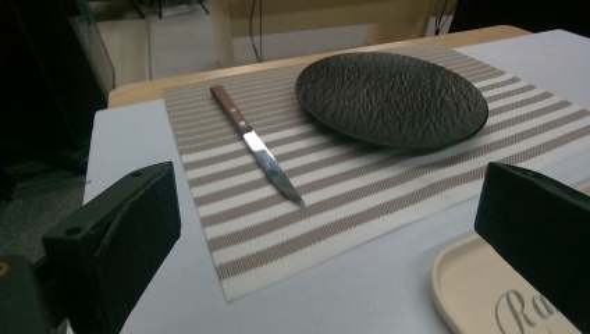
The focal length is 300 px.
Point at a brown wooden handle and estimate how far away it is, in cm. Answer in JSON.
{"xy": [221, 96], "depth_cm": 34.5}
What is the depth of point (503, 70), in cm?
44.4
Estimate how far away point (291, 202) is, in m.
0.244
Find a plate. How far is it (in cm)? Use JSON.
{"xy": [390, 99], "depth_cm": 35.4}
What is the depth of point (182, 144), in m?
0.296
